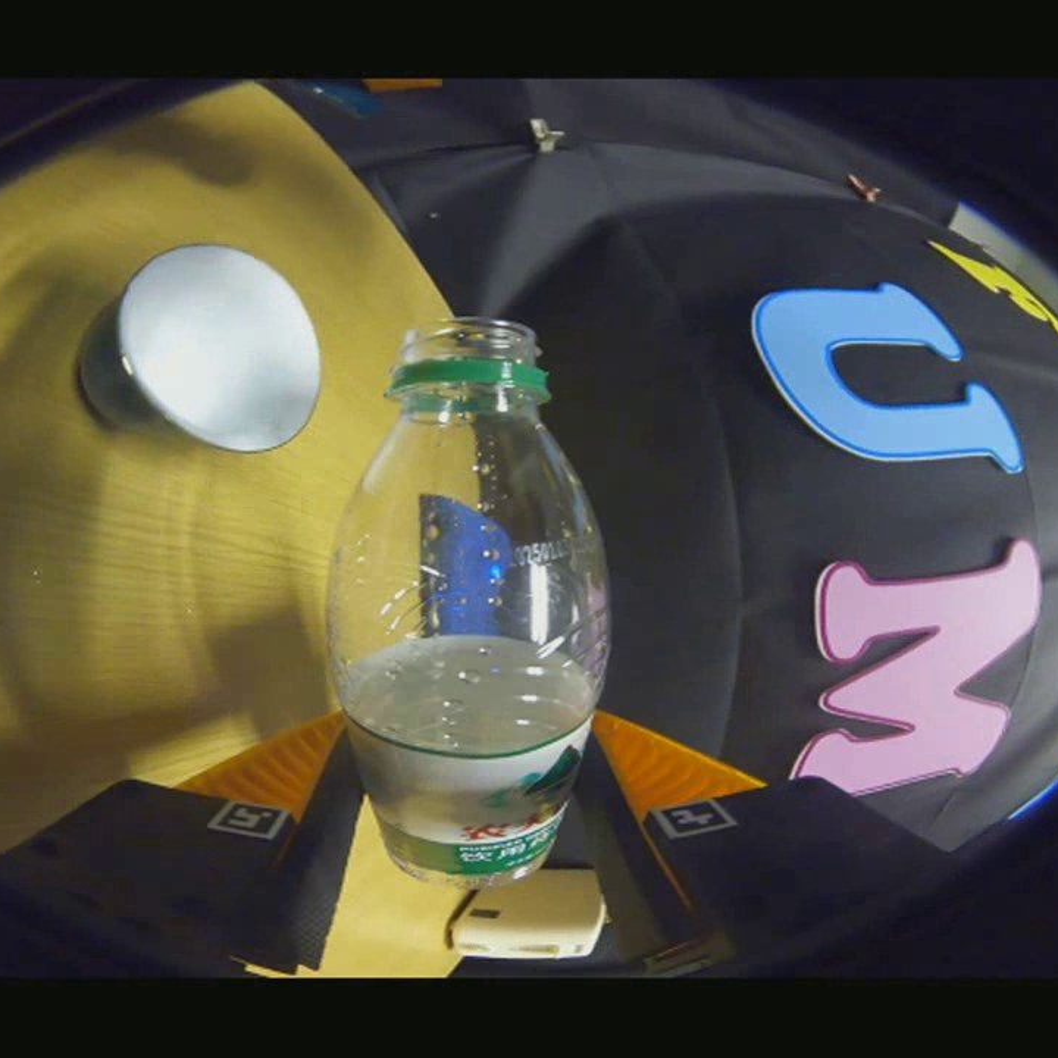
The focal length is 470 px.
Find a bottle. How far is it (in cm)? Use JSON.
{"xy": [469, 575], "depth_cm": 8.7}
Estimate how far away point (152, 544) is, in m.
0.120
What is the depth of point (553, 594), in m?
0.090
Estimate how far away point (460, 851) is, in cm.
9.8
